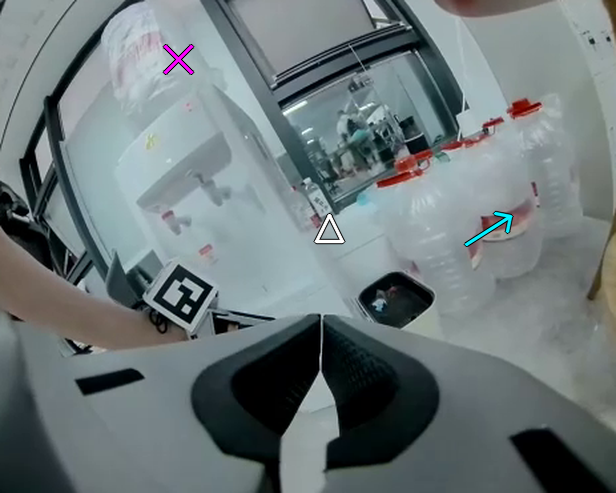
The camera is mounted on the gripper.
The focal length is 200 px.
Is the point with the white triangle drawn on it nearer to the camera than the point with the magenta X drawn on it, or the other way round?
the point with the magenta X drawn on it
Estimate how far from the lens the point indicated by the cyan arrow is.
422mm
